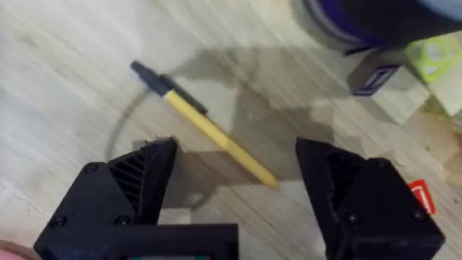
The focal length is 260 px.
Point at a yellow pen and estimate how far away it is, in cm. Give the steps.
Location: (159, 83)
Edge pixels: (134, 61), (277, 182)
Span in the image = sqrt((277 - 134)^2 + (182 - 61)^2) = 187 px
Actual span: about 14.3 cm
Depth = focal length * actual span / span in the image = 260 * 14.3 / 187 = 19.9 cm
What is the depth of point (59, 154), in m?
0.21
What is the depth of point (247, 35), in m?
0.20
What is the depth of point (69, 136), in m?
0.21
